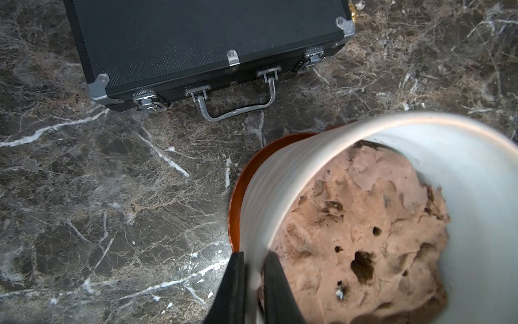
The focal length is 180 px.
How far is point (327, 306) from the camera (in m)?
0.116
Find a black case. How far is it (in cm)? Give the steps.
Pixel: (160, 51)
Edge pixels: (79, 55), (330, 55)
Apparent size = 330 − 79 = 251 px
True size ≈ 28.9 cm
Depth = focal length × true size / apparent size = 180 × 28.9 / 251 = 20.7 cm
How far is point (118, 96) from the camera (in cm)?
19.1
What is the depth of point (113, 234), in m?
0.241
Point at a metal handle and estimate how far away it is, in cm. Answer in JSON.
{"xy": [245, 109], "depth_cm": 24.9}
